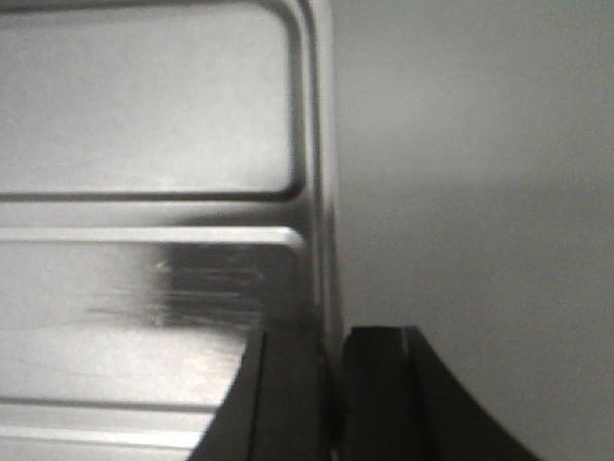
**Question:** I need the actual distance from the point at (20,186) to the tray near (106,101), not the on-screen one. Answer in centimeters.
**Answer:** 2.7 centimeters

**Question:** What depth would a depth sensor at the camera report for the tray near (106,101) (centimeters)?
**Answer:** 13.7 centimeters

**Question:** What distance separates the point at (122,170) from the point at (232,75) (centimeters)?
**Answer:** 3.1 centimeters

